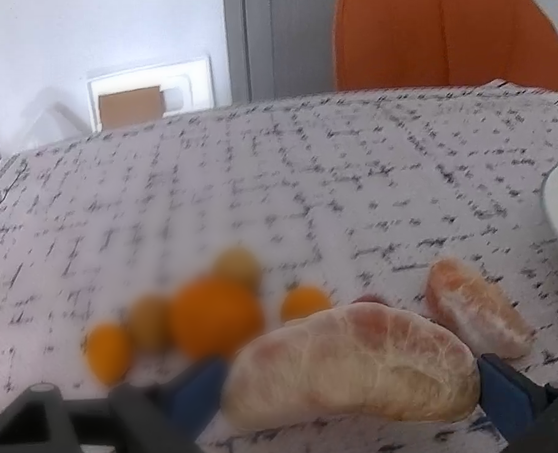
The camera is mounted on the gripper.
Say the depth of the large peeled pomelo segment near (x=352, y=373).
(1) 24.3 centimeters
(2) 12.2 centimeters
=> 2
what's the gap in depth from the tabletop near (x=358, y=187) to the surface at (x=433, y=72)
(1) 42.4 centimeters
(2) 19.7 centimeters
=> 1
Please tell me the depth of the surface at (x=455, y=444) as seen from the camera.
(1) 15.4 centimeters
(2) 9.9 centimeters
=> 1
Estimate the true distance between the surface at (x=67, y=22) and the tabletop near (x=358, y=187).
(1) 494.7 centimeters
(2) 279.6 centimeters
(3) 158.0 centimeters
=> 3
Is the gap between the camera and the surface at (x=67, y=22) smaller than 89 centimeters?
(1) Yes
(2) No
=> 2
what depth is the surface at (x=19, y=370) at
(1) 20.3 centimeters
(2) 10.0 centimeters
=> 1
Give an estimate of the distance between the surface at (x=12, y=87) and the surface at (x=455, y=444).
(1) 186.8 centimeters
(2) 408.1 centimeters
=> 1
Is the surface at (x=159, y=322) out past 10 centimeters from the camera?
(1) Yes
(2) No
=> 1
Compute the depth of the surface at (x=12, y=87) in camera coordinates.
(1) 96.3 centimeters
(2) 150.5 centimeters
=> 2
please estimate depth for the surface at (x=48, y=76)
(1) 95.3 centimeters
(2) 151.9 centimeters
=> 2
